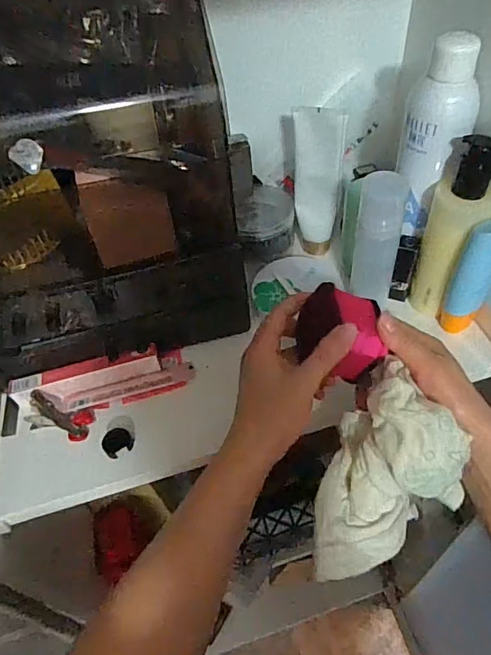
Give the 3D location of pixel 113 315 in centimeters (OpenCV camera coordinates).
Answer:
(-11.4, -1.1, 42.5)

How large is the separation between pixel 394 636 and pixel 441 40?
47.20 inches

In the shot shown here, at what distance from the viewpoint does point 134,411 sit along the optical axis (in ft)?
1.417

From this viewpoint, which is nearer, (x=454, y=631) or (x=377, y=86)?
(x=377, y=86)

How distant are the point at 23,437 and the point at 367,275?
1.119 feet

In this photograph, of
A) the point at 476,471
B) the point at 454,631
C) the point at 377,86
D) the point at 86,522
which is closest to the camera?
the point at 476,471

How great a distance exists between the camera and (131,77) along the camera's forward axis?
382mm

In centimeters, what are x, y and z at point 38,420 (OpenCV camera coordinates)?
(-17.5, 7.9, 42.2)

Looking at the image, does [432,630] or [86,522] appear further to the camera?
[432,630]

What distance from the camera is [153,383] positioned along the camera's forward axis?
0.445 metres

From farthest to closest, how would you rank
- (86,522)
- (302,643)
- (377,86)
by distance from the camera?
(302,643) → (86,522) → (377,86)

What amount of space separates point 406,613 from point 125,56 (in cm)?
108.1

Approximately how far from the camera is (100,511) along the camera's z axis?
2.016ft

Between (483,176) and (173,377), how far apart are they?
31.4 centimetres

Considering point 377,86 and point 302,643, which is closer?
point 377,86

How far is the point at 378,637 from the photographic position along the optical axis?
109.5 centimetres

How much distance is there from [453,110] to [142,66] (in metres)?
0.251

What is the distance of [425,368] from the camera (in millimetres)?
334

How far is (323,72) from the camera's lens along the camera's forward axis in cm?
47.3

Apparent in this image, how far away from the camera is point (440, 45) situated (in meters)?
0.349

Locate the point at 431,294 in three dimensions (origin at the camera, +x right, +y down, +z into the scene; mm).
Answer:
(180, -32, 446)

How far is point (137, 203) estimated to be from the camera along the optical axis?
1.203ft

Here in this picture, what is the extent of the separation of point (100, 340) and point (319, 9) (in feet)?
1.218
